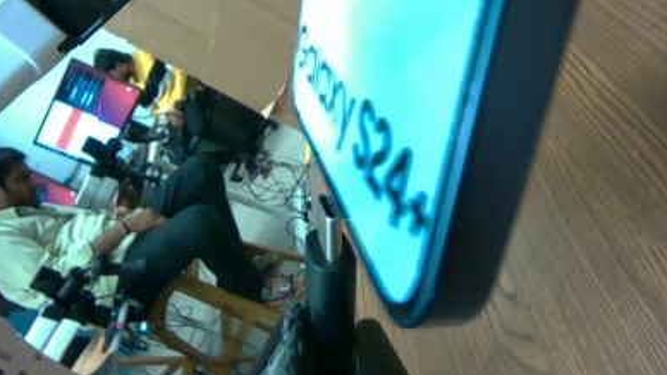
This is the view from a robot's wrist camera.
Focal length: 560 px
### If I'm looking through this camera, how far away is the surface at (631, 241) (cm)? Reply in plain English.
The surface at (631, 241) sits about 37.5 centimetres away.

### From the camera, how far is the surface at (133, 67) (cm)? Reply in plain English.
The depth is 343.7 centimetres.

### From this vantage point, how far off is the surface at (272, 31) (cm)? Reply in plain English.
It's roughly 79.1 centimetres from the lens.

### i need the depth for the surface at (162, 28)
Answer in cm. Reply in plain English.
That's 77.4 centimetres.

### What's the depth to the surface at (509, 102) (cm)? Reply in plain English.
Approximately 4.4 centimetres.

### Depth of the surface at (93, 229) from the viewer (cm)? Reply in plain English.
Around 209.5 centimetres.

